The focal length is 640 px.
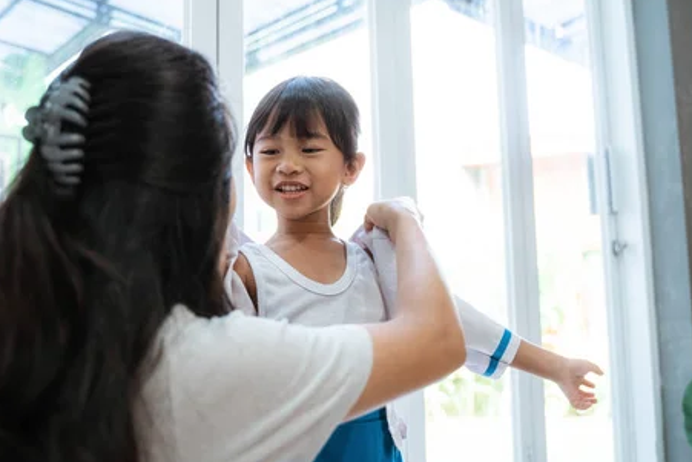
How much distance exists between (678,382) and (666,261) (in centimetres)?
36

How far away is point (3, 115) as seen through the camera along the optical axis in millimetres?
994

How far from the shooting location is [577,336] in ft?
6.79

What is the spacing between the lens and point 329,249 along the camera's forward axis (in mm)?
1060

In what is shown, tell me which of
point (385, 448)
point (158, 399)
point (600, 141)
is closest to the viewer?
point (158, 399)

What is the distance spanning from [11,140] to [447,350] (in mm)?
748

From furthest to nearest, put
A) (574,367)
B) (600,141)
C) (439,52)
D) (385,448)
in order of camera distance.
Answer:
(600,141)
(439,52)
(574,367)
(385,448)

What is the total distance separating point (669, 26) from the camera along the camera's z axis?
6.72ft

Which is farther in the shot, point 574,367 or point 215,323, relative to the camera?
point 574,367

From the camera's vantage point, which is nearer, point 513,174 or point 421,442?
point 421,442

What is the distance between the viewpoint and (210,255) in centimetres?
66

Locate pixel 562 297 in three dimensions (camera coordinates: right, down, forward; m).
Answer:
(0.67, 0.21, 2.03)

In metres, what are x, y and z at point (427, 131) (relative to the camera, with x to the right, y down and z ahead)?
(0.21, -0.26, 1.69)

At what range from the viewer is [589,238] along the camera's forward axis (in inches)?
83.0

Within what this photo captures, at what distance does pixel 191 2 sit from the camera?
4.01 feet

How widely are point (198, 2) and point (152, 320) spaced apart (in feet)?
2.73

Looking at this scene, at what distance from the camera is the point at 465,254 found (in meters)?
1.79

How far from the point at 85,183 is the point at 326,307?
46 centimetres

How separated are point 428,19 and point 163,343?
139cm

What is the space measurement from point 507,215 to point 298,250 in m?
0.96

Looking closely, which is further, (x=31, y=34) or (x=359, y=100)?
(x=359, y=100)

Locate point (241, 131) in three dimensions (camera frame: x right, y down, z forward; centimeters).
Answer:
(-21, -20, 132)

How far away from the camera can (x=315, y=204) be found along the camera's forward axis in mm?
1021
